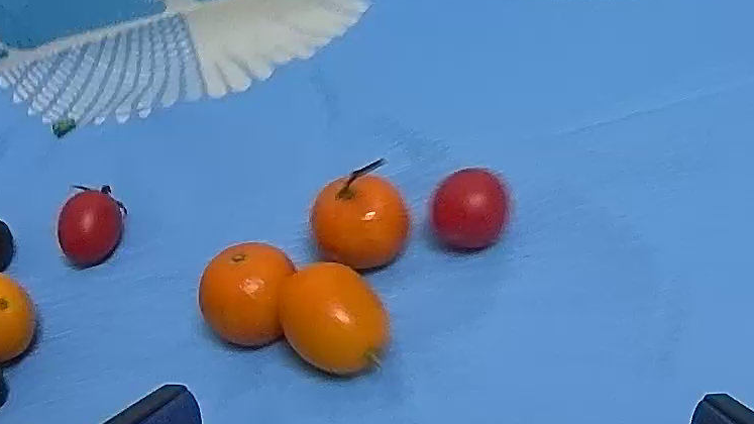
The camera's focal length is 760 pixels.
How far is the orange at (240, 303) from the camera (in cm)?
27.3
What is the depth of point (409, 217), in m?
0.301
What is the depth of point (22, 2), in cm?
44.7
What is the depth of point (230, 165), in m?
0.346
